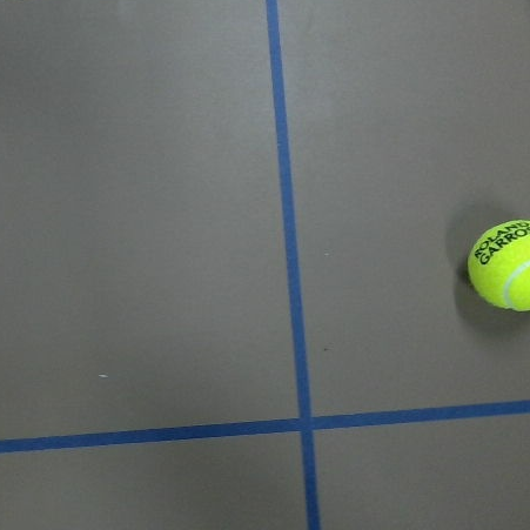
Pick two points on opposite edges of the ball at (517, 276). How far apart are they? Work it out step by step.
Physical size ≈ 6.8 cm
Edges: (517, 220), (517, 310)
Size in the image = 310 − 220 = 90 px
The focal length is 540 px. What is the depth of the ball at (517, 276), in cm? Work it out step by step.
Distance from the camera = focal length × physical size / size in the image = 540 × 6.8 / 90 = 40.8 cm
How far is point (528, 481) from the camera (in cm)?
42.2
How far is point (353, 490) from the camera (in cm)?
42.5
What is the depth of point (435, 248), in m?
0.45
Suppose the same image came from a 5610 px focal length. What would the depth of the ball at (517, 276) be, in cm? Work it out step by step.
Distance from the camera = focal length × physical size / size in the image = 5610 × 6.8 / 90 = 423.9 cm
